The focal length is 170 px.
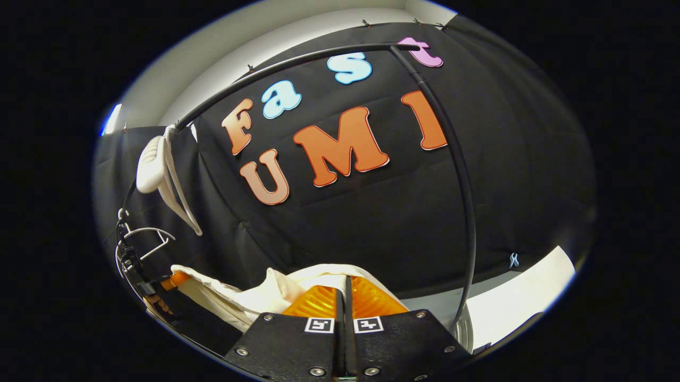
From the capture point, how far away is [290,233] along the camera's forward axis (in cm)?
88.6

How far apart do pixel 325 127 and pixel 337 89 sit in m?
0.227

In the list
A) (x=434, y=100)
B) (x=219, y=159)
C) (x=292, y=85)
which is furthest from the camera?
(x=219, y=159)

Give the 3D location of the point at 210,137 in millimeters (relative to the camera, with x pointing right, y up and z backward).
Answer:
(-922, 467, -852)

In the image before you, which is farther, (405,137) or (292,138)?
(292,138)

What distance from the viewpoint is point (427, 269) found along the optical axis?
77.9 cm

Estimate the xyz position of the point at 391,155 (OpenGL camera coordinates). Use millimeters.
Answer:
(210, 192, -679)

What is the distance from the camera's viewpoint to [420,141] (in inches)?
25.12

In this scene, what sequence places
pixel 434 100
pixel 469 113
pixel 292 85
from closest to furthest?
pixel 434 100 < pixel 469 113 < pixel 292 85

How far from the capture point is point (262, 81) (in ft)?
2.259

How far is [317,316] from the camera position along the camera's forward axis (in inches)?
2.93

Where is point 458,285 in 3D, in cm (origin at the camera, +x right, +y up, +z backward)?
(80.0, -70.4, -79.3)

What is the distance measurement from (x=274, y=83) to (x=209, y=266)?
4.818 feet

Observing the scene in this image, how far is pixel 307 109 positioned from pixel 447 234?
0.978m

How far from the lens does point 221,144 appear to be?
853 millimetres

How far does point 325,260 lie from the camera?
884 millimetres

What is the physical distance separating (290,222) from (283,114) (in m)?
0.642

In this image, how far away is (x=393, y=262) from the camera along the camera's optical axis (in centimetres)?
80.3

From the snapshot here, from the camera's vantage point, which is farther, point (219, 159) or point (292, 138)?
point (219, 159)

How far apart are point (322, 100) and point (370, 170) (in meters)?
0.442

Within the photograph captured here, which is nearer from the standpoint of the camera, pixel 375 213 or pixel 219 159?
pixel 375 213

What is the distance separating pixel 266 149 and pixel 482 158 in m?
1.108

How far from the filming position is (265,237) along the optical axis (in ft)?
3.141
